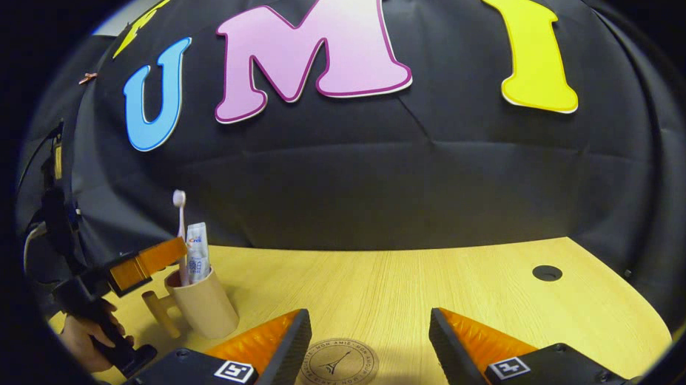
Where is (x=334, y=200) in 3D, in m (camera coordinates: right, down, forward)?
(-0.016, 0.018, 0.459)

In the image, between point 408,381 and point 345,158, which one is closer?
point 408,381

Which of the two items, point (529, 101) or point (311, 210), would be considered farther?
point (311, 210)

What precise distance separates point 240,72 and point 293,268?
45.9 centimetres

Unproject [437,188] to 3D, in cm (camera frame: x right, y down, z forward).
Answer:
(16.8, -0.9, 40.3)

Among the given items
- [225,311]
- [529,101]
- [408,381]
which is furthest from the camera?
[529,101]

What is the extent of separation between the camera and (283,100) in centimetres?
39.9

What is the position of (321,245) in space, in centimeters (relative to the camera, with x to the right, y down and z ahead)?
(-4.9, 13.3, 51.4)

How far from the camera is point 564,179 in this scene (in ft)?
1.05

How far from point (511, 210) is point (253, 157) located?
0.53 m

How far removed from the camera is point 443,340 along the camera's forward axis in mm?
95

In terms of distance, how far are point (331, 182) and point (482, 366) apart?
15.99 inches

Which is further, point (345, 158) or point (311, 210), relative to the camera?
point (311, 210)

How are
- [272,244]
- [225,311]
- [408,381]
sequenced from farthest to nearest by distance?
[272,244] > [225,311] > [408,381]

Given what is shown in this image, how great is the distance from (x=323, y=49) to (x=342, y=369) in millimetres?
528

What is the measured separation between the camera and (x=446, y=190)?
1.313ft

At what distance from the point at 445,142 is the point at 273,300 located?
0.41 m

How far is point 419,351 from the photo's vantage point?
0.650 ft

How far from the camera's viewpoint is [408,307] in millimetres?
283

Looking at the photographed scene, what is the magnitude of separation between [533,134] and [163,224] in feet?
3.26

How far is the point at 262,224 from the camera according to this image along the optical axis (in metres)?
0.53

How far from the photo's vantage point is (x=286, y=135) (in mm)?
425

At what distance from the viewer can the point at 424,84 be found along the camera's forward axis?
345mm
